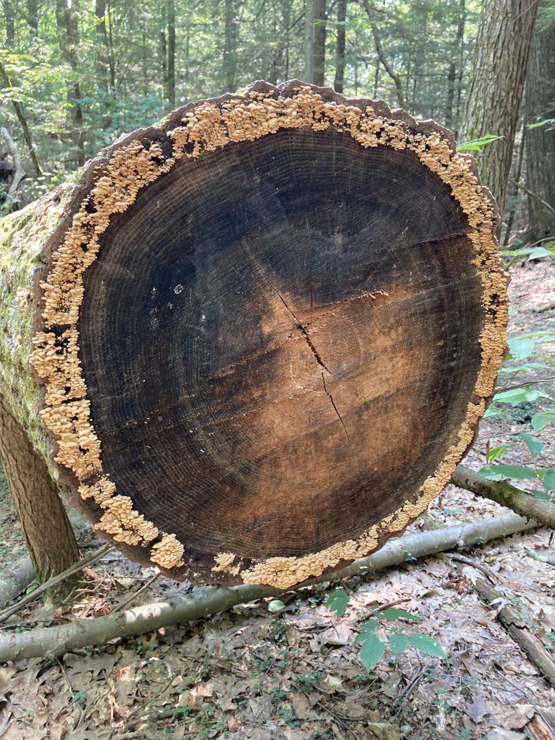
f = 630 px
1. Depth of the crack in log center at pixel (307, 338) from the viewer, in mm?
Close to 794 mm.
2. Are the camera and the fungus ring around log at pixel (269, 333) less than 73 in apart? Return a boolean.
True
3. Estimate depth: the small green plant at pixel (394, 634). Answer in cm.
About 94.6 cm from the camera.
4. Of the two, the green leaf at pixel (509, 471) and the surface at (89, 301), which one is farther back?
The green leaf at pixel (509, 471), it's more distant.
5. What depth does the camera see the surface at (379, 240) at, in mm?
I'd estimate 805 mm.
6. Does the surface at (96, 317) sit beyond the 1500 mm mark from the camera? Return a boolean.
False
